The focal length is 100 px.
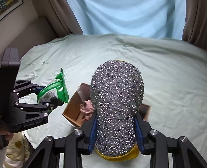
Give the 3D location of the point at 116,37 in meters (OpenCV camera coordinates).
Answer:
(0.096, -0.390, 0.775)

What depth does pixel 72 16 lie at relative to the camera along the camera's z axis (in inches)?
38.07

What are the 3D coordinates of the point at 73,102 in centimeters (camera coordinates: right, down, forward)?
(-13.5, 8.2, 44.1)

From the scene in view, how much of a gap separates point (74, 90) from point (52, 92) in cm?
39.5

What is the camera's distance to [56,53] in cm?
94.5

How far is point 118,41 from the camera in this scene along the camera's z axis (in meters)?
0.737

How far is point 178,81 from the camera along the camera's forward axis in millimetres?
420

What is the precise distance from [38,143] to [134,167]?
1.691 feet

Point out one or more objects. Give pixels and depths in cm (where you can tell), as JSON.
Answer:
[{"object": "light blue cloth", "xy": [128, 7], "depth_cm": 73.2}, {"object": "yellow backing", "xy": [132, 155]}, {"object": "box", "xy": [75, 107], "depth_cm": 45.0}, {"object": "wipes pack", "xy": [55, 90], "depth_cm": 19.4}]

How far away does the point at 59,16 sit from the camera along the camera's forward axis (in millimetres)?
903

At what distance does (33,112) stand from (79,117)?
35.3cm

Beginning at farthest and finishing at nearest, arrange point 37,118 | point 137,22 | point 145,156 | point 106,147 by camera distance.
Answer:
1. point 137,22
2. point 145,156
3. point 37,118
4. point 106,147

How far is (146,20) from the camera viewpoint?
75.8cm

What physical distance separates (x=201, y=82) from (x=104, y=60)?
61.5cm

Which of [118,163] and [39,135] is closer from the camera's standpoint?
[118,163]

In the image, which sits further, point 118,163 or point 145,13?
point 145,13

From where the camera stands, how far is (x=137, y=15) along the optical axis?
759mm

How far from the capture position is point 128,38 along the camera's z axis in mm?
690
